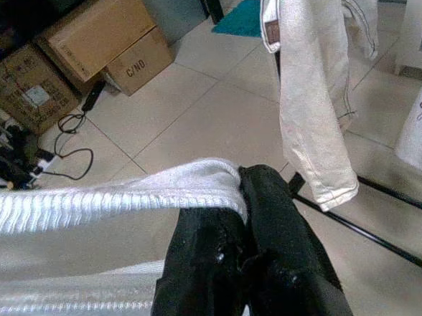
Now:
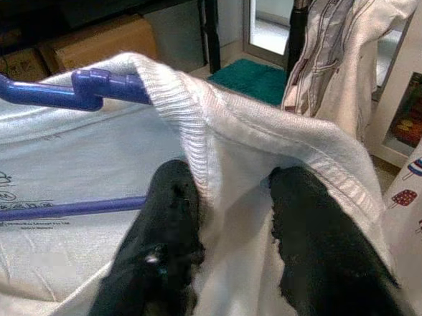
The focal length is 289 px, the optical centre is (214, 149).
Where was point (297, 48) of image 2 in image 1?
out of view
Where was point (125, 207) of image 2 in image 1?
out of view
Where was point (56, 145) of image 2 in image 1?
out of view
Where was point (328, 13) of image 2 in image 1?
out of view
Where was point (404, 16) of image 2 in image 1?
out of view
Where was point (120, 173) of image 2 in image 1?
out of view
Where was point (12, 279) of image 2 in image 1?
out of view
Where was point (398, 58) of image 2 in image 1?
out of view
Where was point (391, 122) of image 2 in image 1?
out of view
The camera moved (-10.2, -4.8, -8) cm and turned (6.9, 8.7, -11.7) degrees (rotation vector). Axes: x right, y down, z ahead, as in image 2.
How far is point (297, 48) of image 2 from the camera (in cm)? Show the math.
In image 1: out of view, so can't triangulate
Depth by eye: about 54.2 cm
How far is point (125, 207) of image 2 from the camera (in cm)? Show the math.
In image 1: out of view, so can't triangulate
Depth by eye: about 12.1 cm
